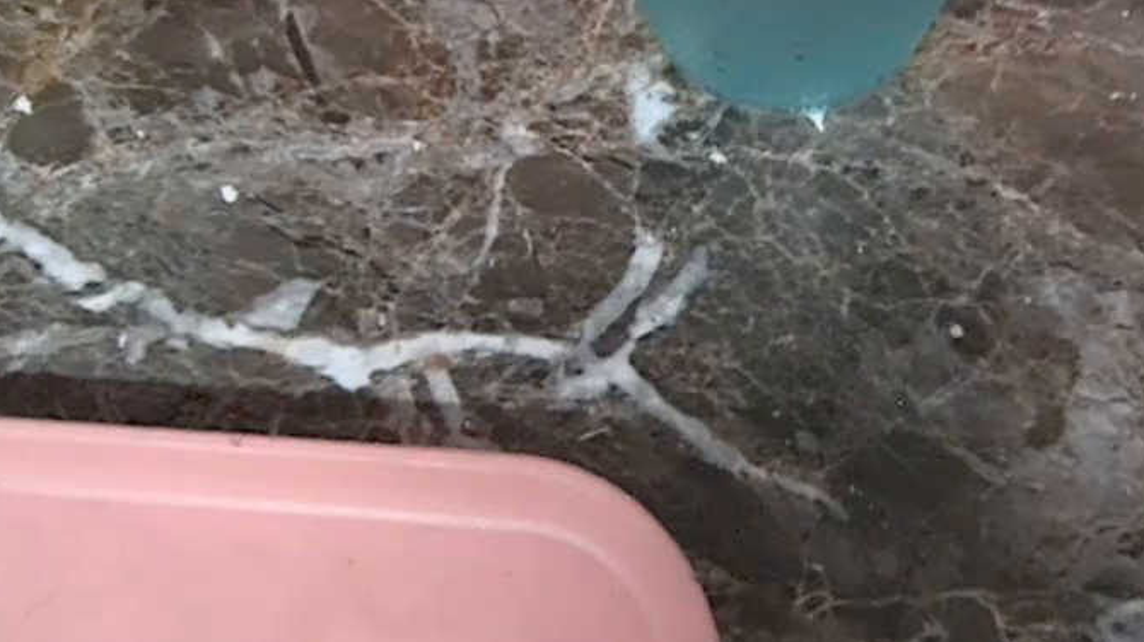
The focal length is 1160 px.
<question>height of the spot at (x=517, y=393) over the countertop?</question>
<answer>0 mm</answer>
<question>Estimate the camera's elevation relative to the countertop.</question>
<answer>194 mm</answer>
